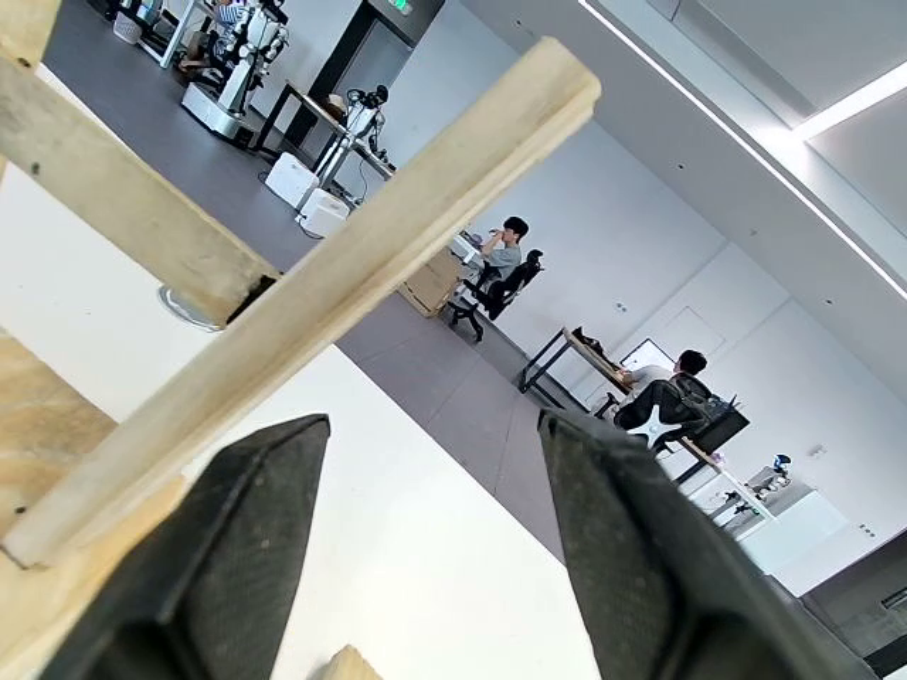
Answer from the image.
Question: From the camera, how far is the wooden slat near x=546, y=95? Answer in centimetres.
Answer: 9.7 cm

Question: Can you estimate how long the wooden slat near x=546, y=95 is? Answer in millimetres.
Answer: 205 mm

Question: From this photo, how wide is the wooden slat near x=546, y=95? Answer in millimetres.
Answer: 19 mm

